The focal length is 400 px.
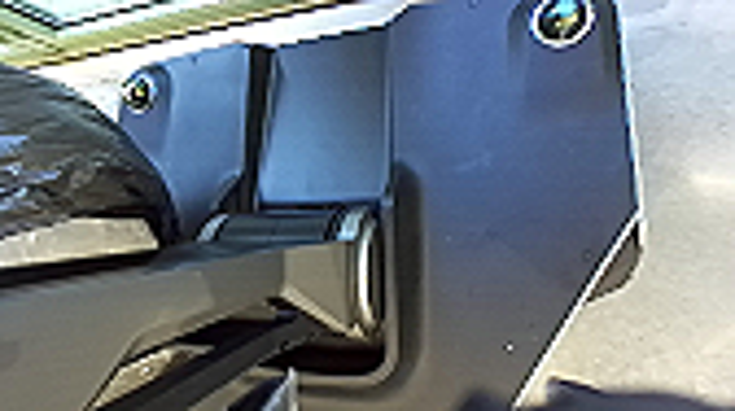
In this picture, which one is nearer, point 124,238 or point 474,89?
point 124,238

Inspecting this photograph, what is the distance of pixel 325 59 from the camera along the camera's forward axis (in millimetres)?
517

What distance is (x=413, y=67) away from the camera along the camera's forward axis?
0.430m

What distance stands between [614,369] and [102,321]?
0.669 meters

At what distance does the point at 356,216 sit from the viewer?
359 mm

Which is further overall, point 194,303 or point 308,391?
point 308,391

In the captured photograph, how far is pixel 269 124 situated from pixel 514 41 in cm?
31.3

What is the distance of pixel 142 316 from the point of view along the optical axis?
159 millimetres

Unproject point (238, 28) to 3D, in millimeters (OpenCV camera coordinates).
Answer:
(-268, -375, 834)

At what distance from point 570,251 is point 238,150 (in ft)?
1.289

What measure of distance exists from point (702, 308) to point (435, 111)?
487 mm

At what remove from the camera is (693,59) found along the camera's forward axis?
57.0 cm

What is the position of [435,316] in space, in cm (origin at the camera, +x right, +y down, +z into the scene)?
(6.9, 11.0, 38.5)

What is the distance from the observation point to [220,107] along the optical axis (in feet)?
1.696

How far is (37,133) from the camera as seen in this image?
249mm

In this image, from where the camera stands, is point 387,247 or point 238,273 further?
point 387,247

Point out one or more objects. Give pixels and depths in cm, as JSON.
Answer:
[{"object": "dark bag", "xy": [72, 155], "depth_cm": 25.4}]

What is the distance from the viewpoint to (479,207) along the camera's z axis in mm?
390
